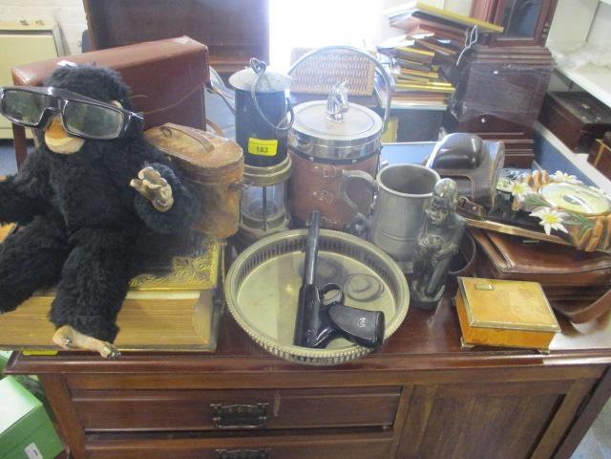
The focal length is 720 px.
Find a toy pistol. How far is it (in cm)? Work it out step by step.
Position in the image: (330, 313)
Edge pixels: (310, 216), (361, 345)
Span in pixels = √((361 − 310)² + (345 − 216)²) = 139 px
Actual span ≈ 18.6 cm
Distance = focal length × actual span / span in pixels = 720 × 18.6 / 139 = 96.3 cm
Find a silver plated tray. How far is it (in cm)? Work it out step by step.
Position in the image: (283, 281)
Edge pixels: (225, 295), (407, 285)
Span in pixels = √((407 − 225)² + (295 − 285)²) = 182 px
Actual span ≈ 27.4 cm
Distance = focal length × actual span / span in pixels = 720 × 27.4 / 182 = 108.4 cm
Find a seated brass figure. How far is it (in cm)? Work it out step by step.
Position in the image: (436, 246)
Edge pixels: (423, 308), (451, 179)
Span in pixels = √((451 − 423)² + (308 − 179)²) = 132 px
Actual span ≈ 18.8 cm
Distance = focal length × actual span / span in pixels = 720 × 18.8 / 132 = 102.5 cm
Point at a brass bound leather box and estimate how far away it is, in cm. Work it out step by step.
Position in the image: (504, 314)
Edge pixels: (454, 300), (559, 327)
Span in pixels = √((559 − 454)² + (327 − 300)²) = 108 px
Actual span ≈ 15.2 cm
Distance = focal length × actual span / span in pixels = 720 × 15.2 / 108 = 101.3 cm
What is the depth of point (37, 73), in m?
0.964
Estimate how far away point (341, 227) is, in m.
1.162
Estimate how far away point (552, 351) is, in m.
1.022
